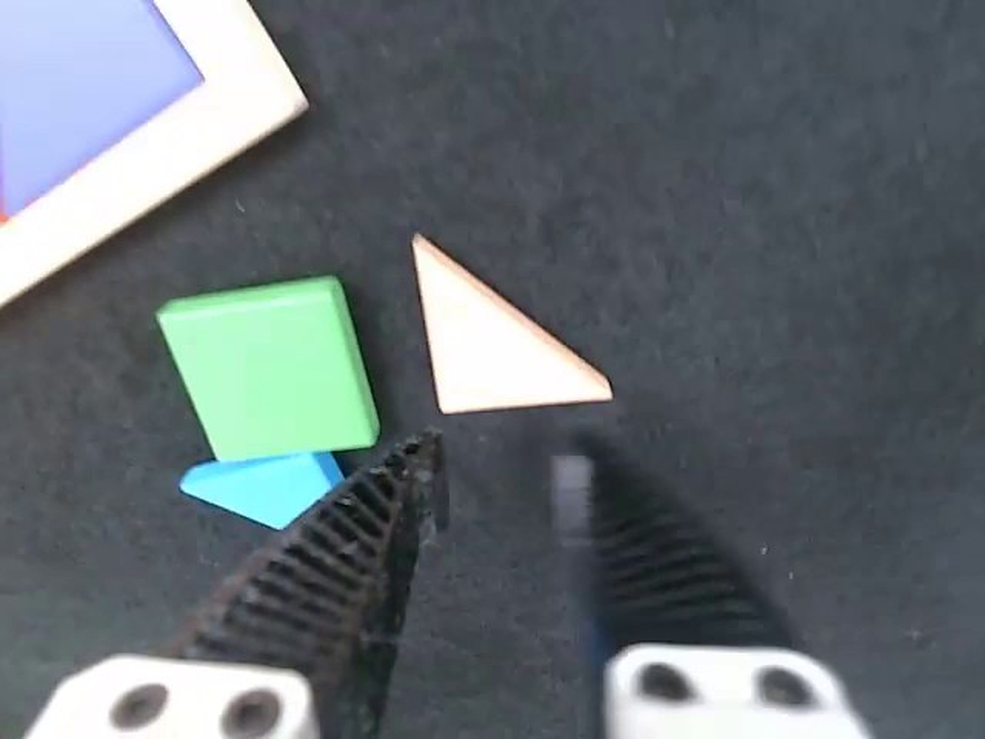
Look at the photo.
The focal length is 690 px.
> What would the coordinates of the green square be in the camera's reference frame (x right, y down, z forward), in mm?
(-48, -2, 139)
